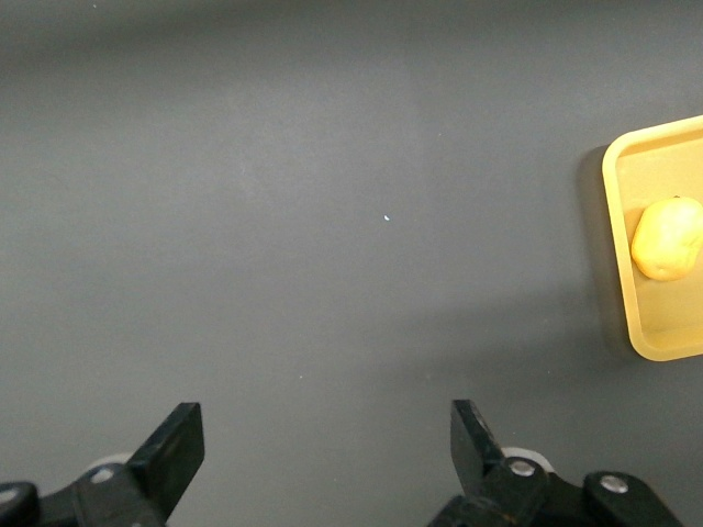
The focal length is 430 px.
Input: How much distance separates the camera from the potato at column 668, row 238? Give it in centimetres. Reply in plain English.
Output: It's 44.5 cm away.
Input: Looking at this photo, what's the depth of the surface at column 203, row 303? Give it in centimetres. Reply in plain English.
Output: 53.2 cm or so.
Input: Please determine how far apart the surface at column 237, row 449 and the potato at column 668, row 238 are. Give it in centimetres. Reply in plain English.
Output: roughly 56.2 cm
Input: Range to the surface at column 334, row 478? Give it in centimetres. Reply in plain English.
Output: Its depth is about 54.9 cm.
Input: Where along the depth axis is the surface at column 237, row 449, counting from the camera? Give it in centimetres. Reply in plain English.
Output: The depth is 55.1 cm.
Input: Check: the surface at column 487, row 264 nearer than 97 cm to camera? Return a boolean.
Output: true
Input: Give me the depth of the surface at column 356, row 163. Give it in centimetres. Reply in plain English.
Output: Its depth is about 50.4 cm.
